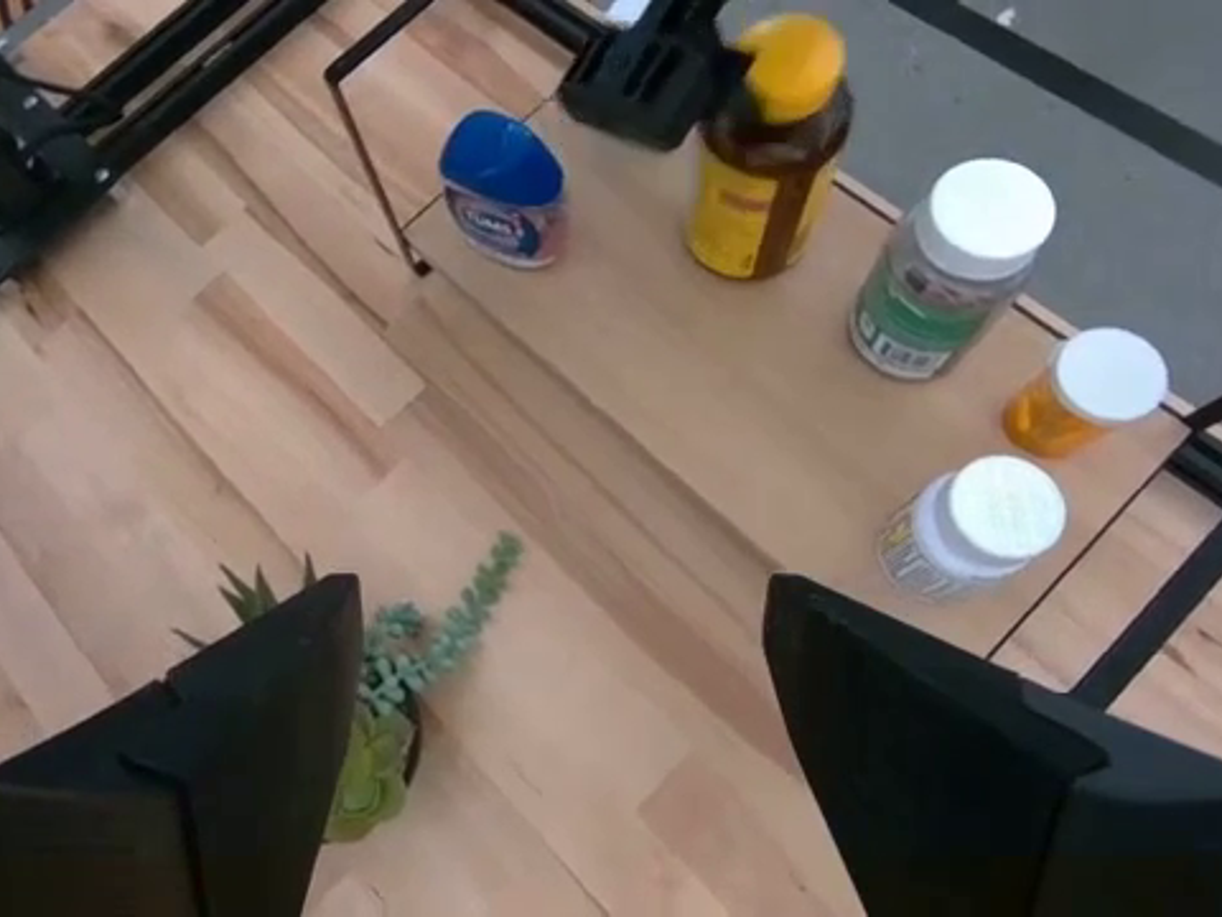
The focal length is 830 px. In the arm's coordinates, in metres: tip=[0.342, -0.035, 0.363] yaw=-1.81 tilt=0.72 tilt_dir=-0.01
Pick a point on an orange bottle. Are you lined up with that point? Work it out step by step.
Orange bottle: at (1085, 401)
Spot straight below the gripper: (647, 723)
Gap right in the image ≈ 0.205 m
Gap up in the image ≈ 0.133 m
Image right, in the arm's axes = (cos(yaw), sin(yaw)) = (cos(-1.81), sin(-1.81)) = (-0.237, -0.972)
Image up, in the arm's axes = (-sin(yaw), cos(yaw)) = (0.972, -0.237)
Move = gap right × image right + gap up × image up = 0.205 × (-0.237, -0.972) + 0.133 × (0.972, -0.237) = (0.081, -0.231) m
New position = tip + move = (0.342, -0.035) + (0.081, -0.231) = (0.423, -0.266) m
Length of the move = √(0.081² + (-0.231)²) = 0.245 m
Lined up (within 0.02 m)? 0.245 ≥ 0.02, so no
